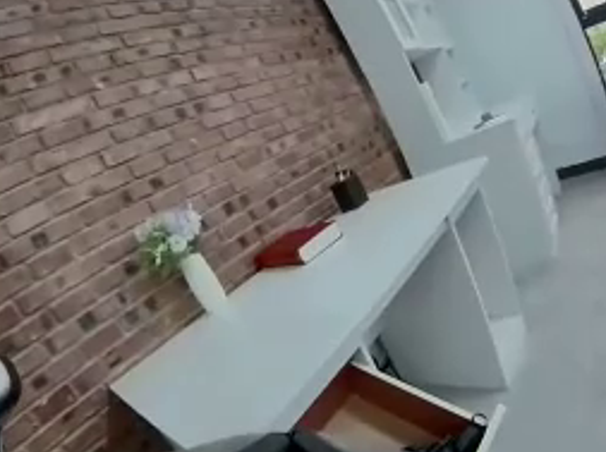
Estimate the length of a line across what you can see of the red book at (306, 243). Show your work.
True span ≈ 27.8 cm
Edge pixels: (258, 263), (338, 231)
Span in the image = √((338 - 258)² + (263 - 231)²) = 86 px
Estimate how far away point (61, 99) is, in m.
0.853
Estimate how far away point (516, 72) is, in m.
2.257
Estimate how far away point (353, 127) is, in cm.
172.7
